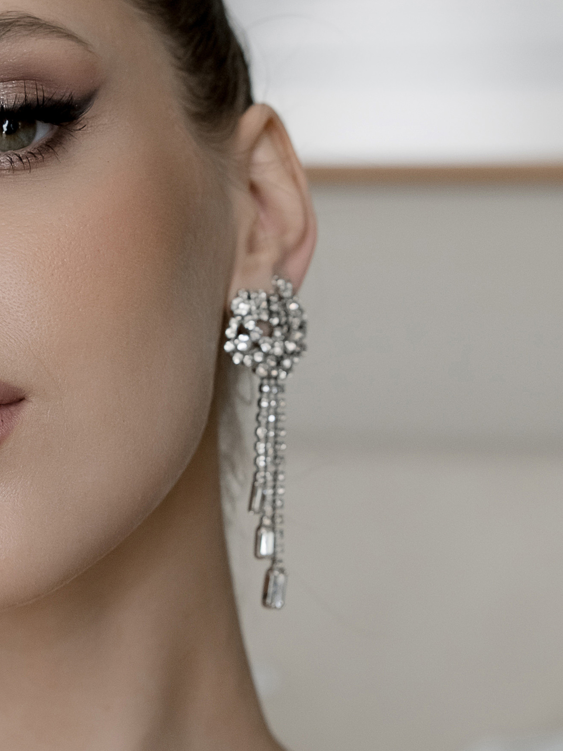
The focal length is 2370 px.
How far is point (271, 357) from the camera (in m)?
0.609
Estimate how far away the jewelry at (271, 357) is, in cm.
61.5
